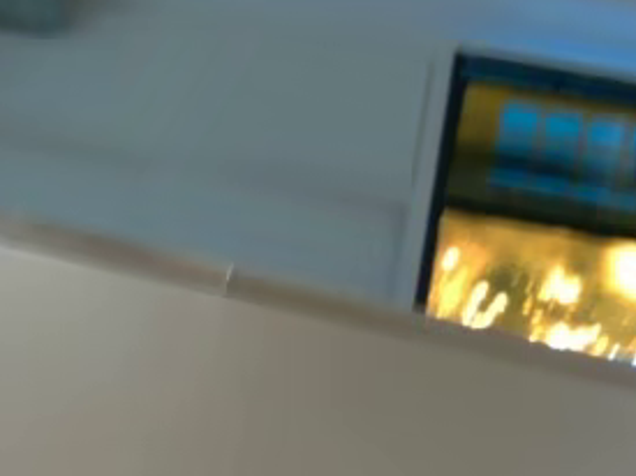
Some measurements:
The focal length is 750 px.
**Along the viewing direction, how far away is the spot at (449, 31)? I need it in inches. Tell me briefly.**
The camera is separated from the spot at (449, 31) by 98.2 inches.

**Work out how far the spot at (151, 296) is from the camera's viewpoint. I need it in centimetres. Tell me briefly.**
The estimated depth of the spot at (151, 296) from the camera is 78.7 centimetres.

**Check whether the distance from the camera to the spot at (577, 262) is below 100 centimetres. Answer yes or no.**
no

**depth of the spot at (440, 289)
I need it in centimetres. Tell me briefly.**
Measured from the camera, the spot at (440, 289) is 246.2 centimetres away.

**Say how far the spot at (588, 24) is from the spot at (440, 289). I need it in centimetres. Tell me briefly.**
distance from the spot at (588, 24) to the spot at (440, 289) is roughly 91.9 centimetres

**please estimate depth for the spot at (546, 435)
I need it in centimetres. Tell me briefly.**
Seen from the camera, the spot at (546, 435) lies at a depth of 79.3 centimetres.

